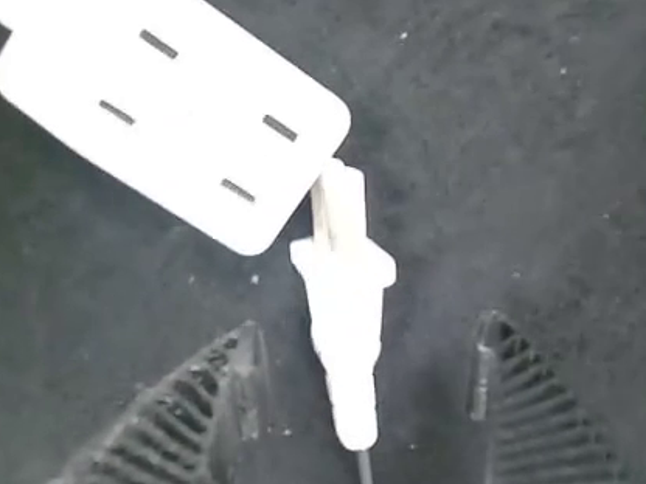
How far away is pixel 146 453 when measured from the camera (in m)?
0.09

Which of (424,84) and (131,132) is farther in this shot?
(424,84)

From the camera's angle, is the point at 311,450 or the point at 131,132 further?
the point at 311,450

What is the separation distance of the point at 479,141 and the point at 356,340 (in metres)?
0.04

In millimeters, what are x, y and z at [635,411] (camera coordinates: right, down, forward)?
(66, 36, 148)

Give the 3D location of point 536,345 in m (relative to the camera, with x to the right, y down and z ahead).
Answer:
(0.043, 0.021, 0.142)

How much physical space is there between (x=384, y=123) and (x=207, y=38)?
0.127 feet

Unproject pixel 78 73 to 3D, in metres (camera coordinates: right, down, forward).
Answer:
(-0.035, -0.024, 0.103)

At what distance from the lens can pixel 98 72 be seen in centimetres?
10.3

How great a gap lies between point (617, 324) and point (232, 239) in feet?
0.27

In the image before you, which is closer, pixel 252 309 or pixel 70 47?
pixel 70 47

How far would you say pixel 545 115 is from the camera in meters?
0.13

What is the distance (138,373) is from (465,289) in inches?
2.56

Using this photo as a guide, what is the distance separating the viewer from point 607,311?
14.2 centimetres

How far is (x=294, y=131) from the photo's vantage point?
10.8 centimetres

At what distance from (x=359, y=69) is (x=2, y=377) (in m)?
0.09

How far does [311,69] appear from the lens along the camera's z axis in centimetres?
12.6

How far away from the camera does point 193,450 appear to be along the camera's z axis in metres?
0.10

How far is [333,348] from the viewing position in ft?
0.43

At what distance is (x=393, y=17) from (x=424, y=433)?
82 mm

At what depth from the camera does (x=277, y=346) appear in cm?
13.7
